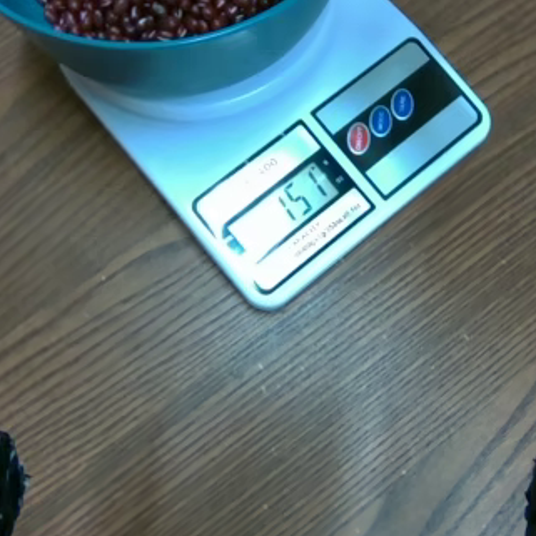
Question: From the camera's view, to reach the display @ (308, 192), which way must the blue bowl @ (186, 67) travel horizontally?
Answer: right

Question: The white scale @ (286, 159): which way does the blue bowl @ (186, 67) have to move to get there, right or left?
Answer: right

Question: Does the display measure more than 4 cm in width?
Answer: no

